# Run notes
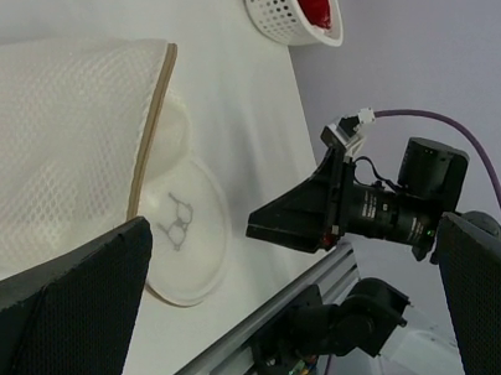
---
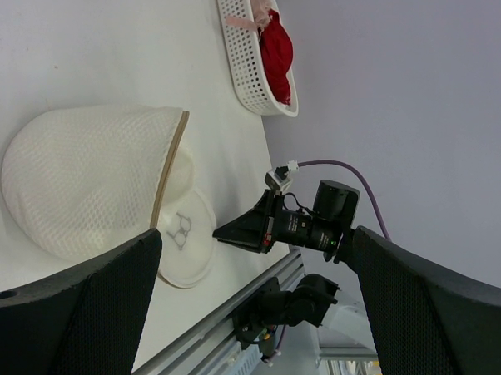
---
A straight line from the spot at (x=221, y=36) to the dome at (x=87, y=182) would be 55.8 cm long.
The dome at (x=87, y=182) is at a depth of 29.5 cm.
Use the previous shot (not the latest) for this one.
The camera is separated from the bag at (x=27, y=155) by 30.9 cm.
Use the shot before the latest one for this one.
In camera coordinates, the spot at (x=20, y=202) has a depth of 30.9 cm.
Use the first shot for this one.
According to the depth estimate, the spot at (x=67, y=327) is 10.1 cm from the camera.
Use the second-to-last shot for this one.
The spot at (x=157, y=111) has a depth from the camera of 29.7 cm.
